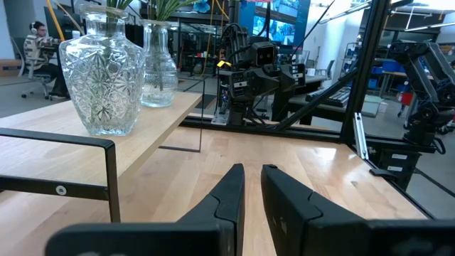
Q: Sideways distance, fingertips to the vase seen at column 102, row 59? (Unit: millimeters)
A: 129 millimeters to the left
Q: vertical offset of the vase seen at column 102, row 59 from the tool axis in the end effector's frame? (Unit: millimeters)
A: 45 millimeters up
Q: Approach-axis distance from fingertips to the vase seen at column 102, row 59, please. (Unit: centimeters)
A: Roughly 12.5 centimeters
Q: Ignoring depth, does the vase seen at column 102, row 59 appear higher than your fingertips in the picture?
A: Yes
